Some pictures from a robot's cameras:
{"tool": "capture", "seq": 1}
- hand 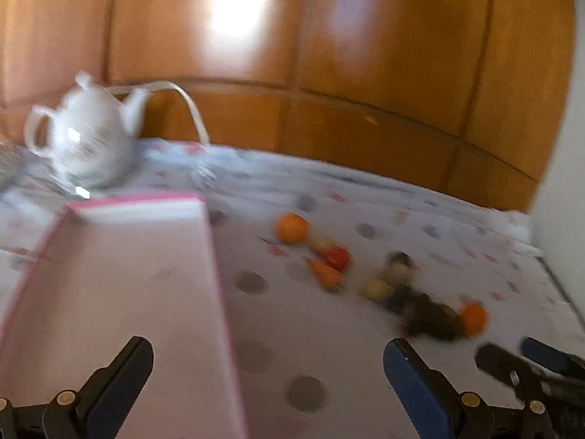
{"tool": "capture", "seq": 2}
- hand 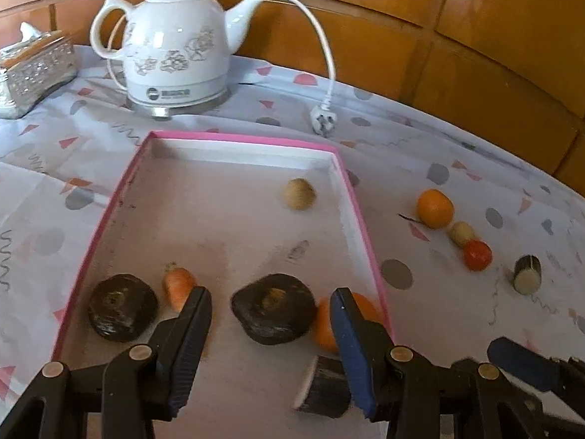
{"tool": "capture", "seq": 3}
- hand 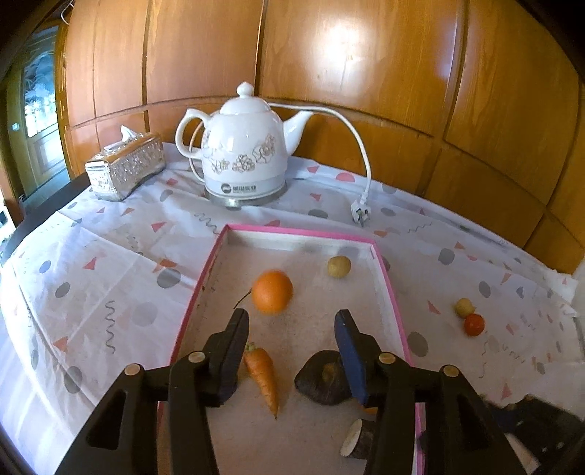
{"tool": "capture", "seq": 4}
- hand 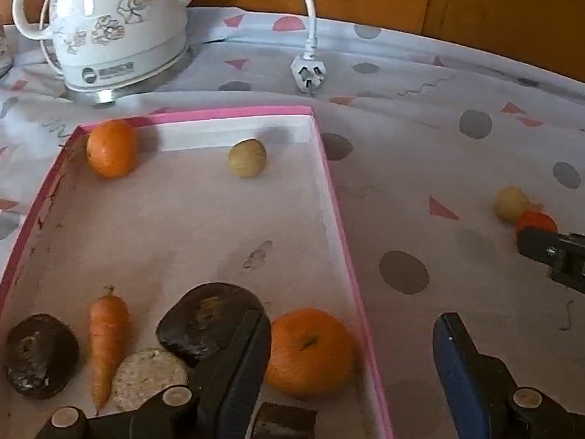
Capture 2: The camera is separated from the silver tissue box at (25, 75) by 32.5 centimetres.
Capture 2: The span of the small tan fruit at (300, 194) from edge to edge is 2.7 centimetres.
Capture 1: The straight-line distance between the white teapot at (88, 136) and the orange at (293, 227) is 32.8 centimetres.
